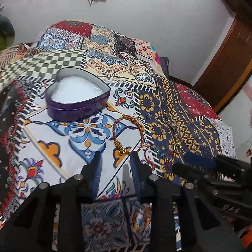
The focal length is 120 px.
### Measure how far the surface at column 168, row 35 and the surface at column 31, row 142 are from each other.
177.7cm.

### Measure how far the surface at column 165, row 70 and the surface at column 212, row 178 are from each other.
158.2cm.

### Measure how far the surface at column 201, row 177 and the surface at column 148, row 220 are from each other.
8.1cm.

